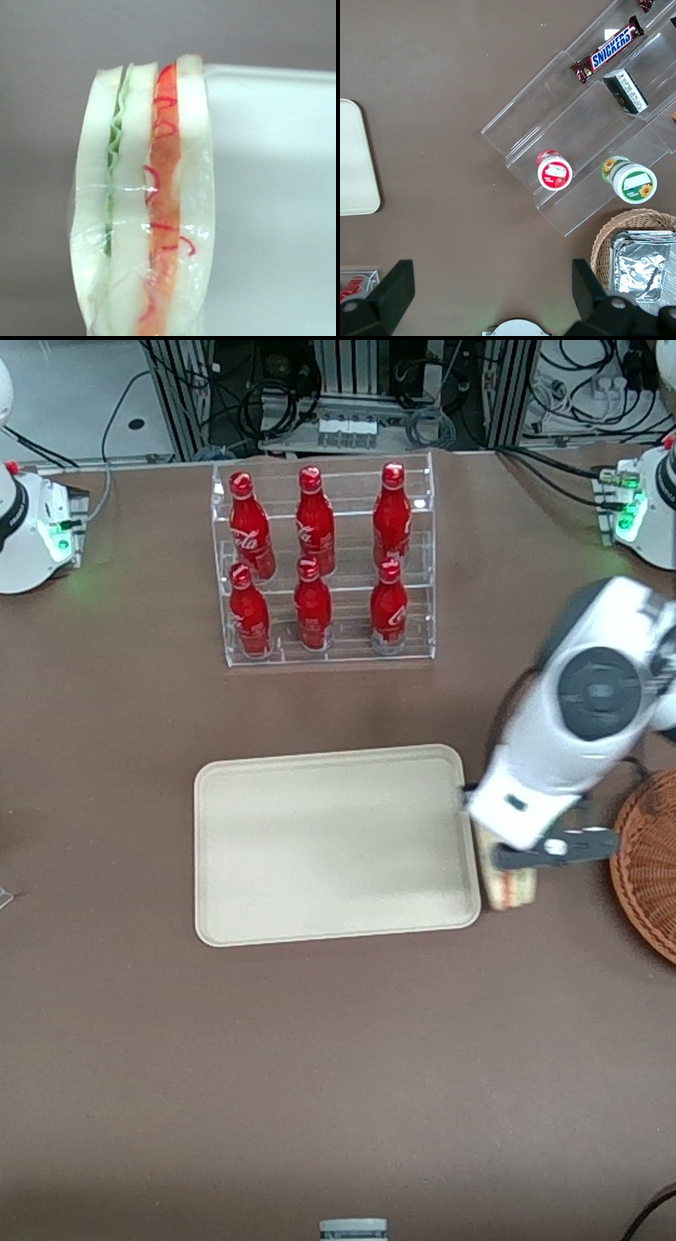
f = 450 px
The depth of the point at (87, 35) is 11.8in.
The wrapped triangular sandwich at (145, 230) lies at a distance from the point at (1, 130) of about 8.1in.
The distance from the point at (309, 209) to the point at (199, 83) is 7.1in.
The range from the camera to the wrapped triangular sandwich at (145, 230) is 5.6in.
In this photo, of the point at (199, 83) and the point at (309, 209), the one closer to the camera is the point at (199, 83).
